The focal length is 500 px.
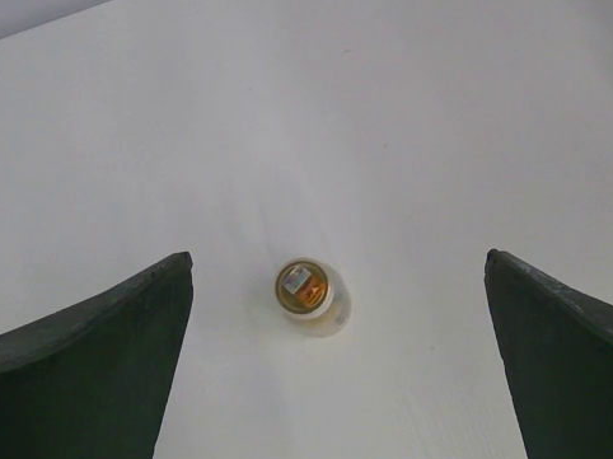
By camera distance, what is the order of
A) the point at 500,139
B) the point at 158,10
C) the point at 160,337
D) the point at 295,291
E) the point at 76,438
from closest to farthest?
the point at 76,438 → the point at 160,337 → the point at 295,291 → the point at 500,139 → the point at 158,10

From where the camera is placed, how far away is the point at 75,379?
0.09 metres

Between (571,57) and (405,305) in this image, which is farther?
(571,57)

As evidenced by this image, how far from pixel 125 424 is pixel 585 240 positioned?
0.40 m

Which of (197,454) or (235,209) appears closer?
(197,454)

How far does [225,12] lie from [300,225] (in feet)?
0.86

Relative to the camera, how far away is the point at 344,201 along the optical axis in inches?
17.53

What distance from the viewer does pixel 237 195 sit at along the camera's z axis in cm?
46.6

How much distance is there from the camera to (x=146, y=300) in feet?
0.39

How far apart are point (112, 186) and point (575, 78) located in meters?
0.45

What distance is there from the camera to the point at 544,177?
0.42 metres

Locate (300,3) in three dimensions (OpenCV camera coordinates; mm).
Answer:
(-6, -242, 522)

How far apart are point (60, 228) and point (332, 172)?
0.865 feet

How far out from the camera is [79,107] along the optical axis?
1.737 ft

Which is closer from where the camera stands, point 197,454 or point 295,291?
point 295,291

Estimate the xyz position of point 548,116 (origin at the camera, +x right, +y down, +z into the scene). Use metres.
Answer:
(0.222, -0.104, 0.434)

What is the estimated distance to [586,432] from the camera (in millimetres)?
87

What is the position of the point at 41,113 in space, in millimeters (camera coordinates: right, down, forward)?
(-277, -122, 535)

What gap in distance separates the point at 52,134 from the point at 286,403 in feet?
1.19

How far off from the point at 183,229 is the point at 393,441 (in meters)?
0.26

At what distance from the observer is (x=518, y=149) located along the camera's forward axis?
0.43m

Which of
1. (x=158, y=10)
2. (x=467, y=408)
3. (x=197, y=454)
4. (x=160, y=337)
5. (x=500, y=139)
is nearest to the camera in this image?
(x=160, y=337)

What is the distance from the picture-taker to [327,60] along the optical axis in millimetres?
494
